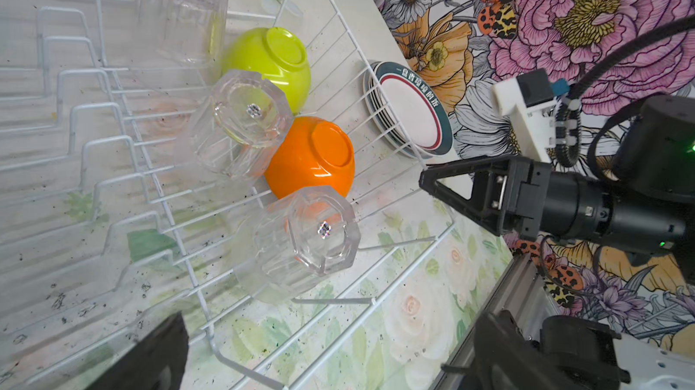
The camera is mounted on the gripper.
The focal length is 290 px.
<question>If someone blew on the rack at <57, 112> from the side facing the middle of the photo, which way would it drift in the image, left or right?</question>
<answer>Left.</answer>
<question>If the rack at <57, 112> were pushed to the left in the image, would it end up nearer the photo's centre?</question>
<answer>No.</answer>
